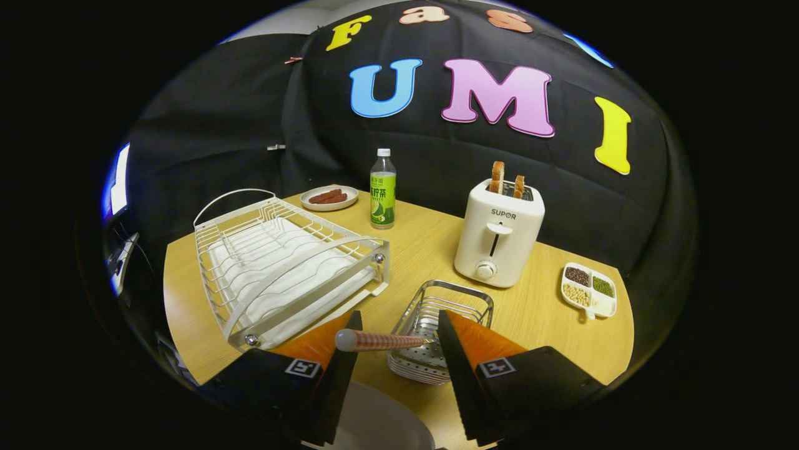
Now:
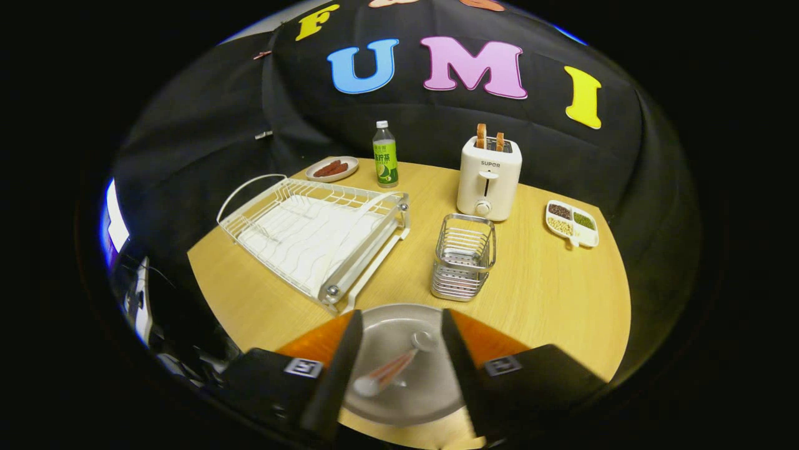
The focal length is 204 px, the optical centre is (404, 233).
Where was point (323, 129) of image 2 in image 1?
[335, 153]
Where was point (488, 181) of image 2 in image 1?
[497, 237]
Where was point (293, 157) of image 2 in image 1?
[300, 178]
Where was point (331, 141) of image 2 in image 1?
[340, 168]
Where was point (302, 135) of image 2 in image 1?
[313, 156]
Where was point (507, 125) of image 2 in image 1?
[529, 168]
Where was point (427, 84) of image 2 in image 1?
[445, 113]
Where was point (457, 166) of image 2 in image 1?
[462, 213]
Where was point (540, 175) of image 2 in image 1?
[559, 231]
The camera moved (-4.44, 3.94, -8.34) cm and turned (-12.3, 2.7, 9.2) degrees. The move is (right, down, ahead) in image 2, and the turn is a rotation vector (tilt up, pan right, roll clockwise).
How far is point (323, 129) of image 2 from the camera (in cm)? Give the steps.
In image 1: (335, 153)
Lens distortion: too large to triangulate
Depth ~ 74.2 cm
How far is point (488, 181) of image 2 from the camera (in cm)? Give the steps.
In image 1: (497, 237)
Lens distortion: too large to triangulate
Depth ~ 35.0 cm
